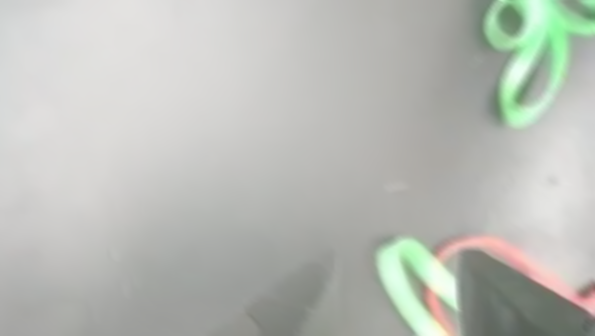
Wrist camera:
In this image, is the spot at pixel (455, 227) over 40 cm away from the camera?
Nope.
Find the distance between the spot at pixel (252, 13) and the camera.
14.1 cm.
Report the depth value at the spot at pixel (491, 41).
15.7 cm.
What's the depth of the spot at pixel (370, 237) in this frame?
14.8 cm.
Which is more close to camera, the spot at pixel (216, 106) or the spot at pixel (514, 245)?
The spot at pixel (216, 106).
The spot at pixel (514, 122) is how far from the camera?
15.9 cm.
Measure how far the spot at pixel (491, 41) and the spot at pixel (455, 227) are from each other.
6.1 cm.
